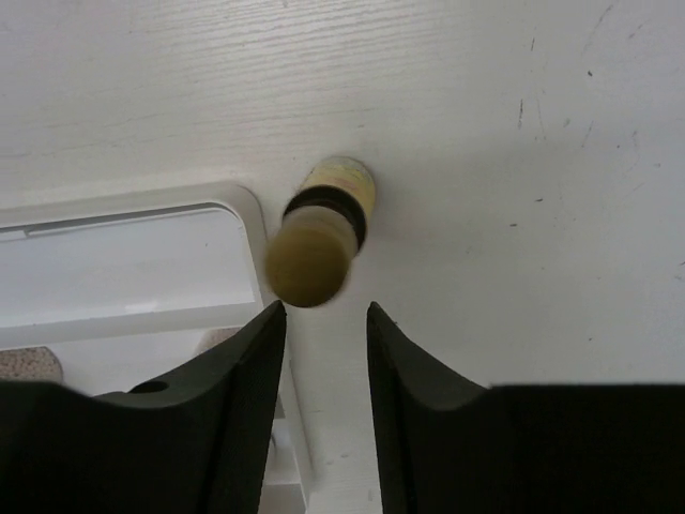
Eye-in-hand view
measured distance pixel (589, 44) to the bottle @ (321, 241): 21.4 cm.
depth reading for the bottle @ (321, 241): 13.4 cm.
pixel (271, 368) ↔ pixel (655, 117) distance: 26.9 cm.
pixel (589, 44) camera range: 23.6 cm.
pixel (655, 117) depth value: 24.8 cm.
